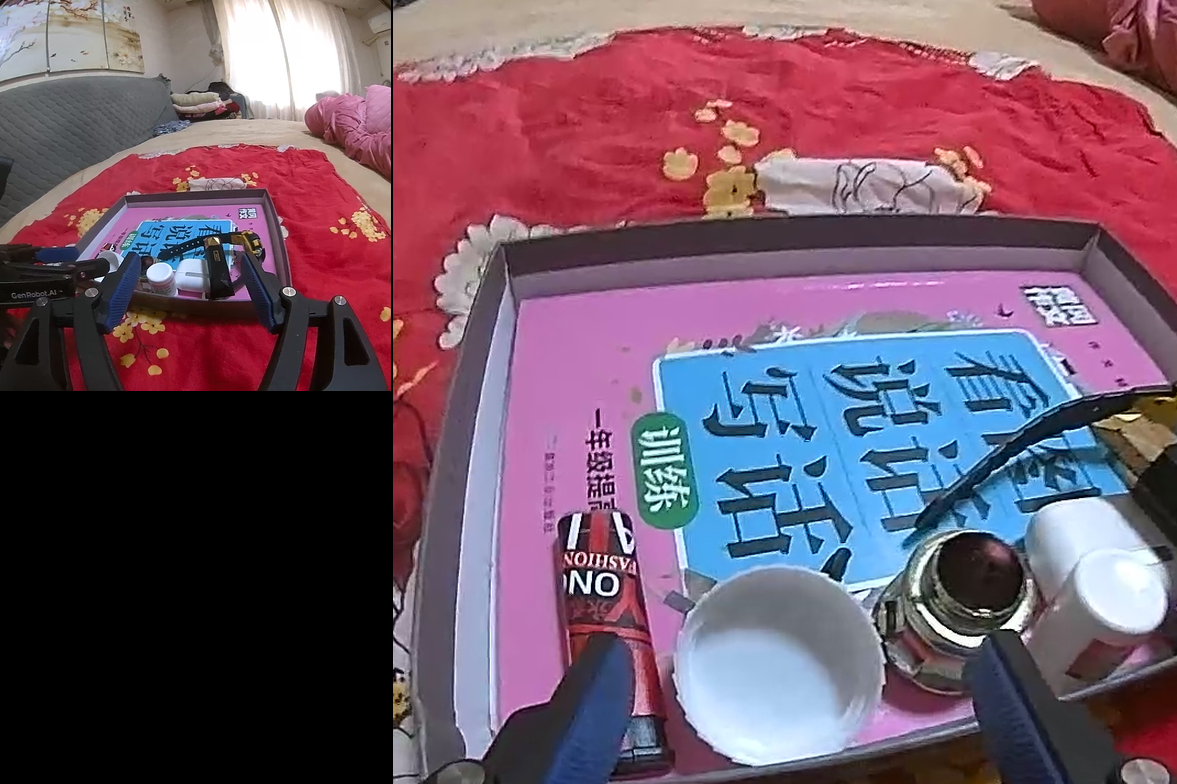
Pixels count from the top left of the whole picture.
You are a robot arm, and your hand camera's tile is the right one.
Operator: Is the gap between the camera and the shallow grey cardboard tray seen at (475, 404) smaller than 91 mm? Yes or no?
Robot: No
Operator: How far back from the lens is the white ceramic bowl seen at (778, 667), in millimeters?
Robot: About 158 mm
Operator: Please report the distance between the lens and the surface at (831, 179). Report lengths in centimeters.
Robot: About 37 cm
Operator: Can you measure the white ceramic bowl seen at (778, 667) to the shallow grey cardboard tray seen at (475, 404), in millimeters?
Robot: About 141 mm
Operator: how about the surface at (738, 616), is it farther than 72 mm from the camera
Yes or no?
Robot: Yes
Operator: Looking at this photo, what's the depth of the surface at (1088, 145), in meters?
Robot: About 0.50 m
